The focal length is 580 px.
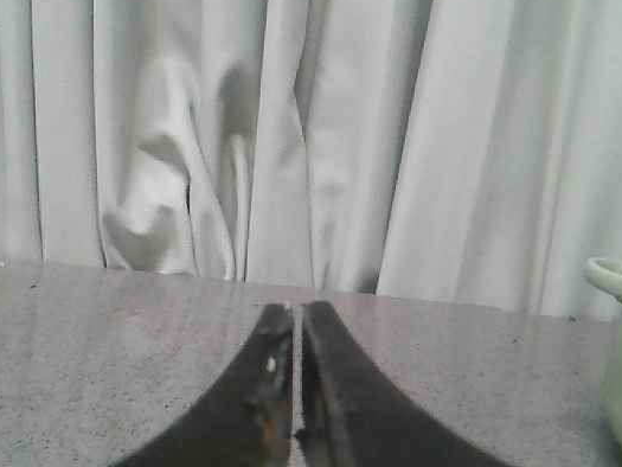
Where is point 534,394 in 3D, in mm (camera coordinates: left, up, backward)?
(-174, -124, -469)

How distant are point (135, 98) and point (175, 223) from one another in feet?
0.492

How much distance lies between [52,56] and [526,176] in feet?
1.747

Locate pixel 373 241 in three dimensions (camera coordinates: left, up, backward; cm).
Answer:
(-7.2, -0.9, -67.0)

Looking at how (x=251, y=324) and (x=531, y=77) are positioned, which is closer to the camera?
(x=251, y=324)

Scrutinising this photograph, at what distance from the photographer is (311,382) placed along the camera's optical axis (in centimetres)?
9.7

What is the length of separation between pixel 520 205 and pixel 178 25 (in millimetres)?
438

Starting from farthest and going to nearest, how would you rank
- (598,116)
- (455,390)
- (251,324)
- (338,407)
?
(598,116), (251,324), (455,390), (338,407)

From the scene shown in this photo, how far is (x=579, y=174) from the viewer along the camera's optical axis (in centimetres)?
64.5

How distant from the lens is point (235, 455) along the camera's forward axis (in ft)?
0.201

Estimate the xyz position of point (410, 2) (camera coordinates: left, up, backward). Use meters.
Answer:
(-0.105, 0.243, -0.611)

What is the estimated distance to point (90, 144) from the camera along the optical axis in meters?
0.632

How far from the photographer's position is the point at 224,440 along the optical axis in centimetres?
6.5

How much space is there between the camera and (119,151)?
64.3cm

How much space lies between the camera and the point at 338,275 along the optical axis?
683mm

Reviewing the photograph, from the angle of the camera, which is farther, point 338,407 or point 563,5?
point 563,5

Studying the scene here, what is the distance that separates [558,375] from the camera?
0.513 meters

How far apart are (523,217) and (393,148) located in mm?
166

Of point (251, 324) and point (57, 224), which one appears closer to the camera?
point (251, 324)

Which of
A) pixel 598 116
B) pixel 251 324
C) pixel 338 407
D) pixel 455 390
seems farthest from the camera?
pixel 598 116

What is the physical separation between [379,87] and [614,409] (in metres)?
0.393

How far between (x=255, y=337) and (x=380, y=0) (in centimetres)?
57.7

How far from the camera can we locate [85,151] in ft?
2.080
